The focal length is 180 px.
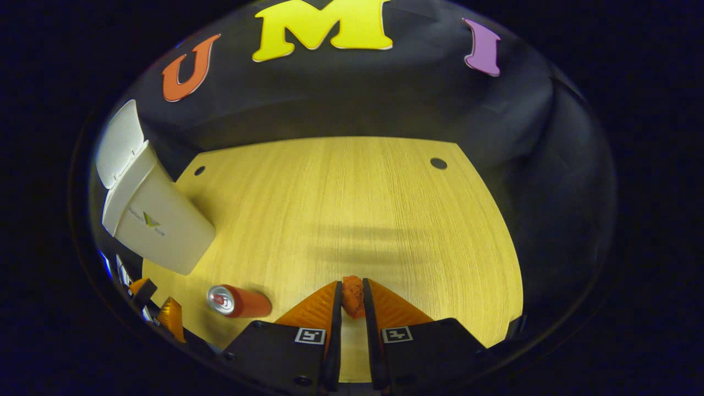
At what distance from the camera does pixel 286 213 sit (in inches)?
13.49

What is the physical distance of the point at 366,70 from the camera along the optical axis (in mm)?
310

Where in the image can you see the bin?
[157, 225]

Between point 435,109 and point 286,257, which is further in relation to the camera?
point 435,109

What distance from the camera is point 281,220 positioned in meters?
0.331

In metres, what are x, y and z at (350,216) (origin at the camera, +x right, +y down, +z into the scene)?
(-0.005, 0.031, 0.338)

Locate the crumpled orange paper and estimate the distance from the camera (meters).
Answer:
[352, 296], 0.121 meters

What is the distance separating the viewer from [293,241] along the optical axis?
0.304 m

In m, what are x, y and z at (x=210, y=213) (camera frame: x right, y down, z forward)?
(-0.356, 0.029, 0.337)

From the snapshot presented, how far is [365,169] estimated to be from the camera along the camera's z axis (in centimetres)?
42.5

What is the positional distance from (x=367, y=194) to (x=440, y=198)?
0.169m

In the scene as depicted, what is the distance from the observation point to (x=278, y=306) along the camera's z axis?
22.6 centimetres

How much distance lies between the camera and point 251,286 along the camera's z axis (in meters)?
0.243

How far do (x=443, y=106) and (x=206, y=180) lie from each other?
76.5 centimetres

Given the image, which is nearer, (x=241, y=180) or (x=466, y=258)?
(x=466, y=258)

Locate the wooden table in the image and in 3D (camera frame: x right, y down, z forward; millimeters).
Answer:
[357,209], at (10, 14, 350)

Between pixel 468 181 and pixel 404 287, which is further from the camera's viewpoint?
pixel 468 181

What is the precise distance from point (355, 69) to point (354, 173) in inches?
11.95

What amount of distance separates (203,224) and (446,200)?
0.539 m

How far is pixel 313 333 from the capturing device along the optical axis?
6.4 centimetres
